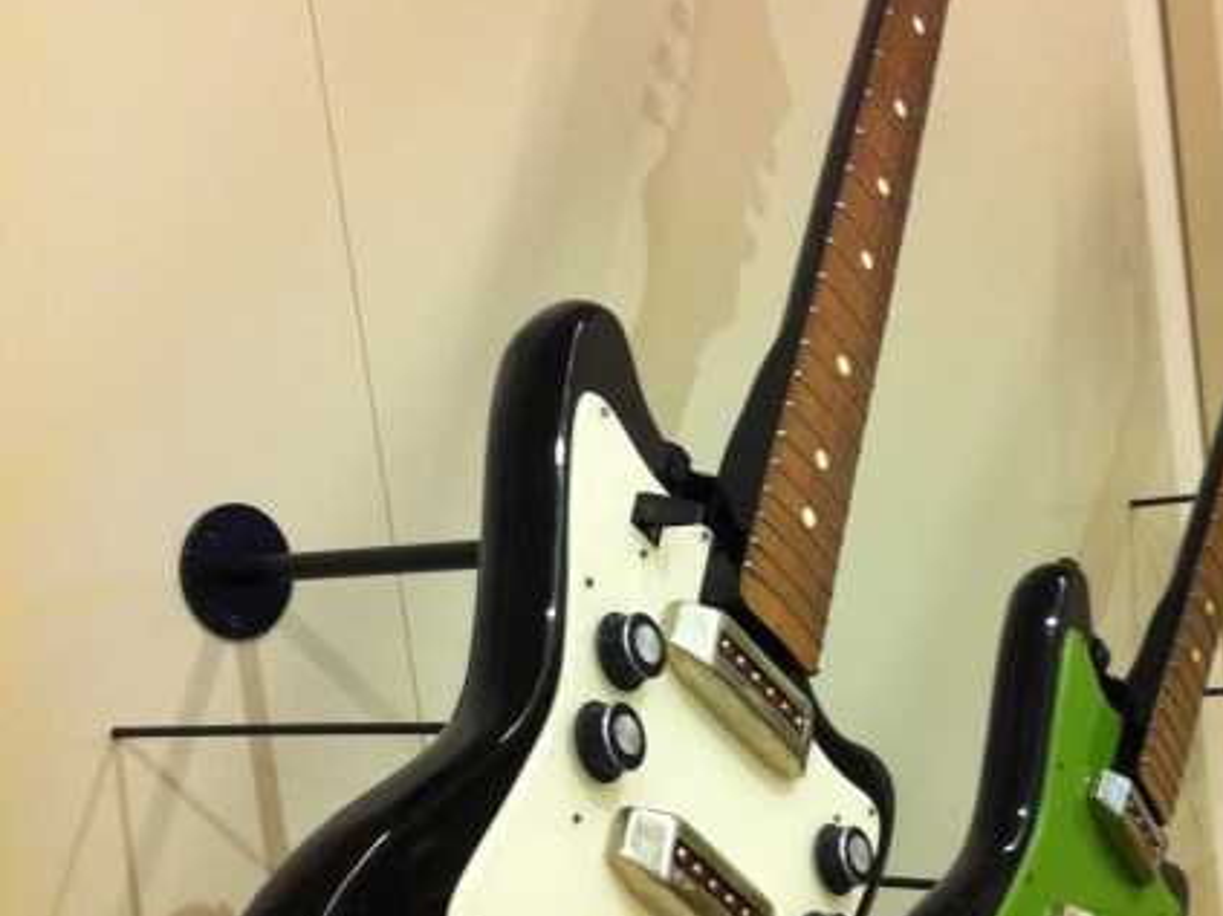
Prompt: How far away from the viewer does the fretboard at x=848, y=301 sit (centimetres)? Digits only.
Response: 129.9

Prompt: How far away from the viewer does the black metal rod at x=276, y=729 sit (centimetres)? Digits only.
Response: 119.5

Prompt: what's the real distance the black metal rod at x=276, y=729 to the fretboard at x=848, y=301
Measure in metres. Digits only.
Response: 0.363

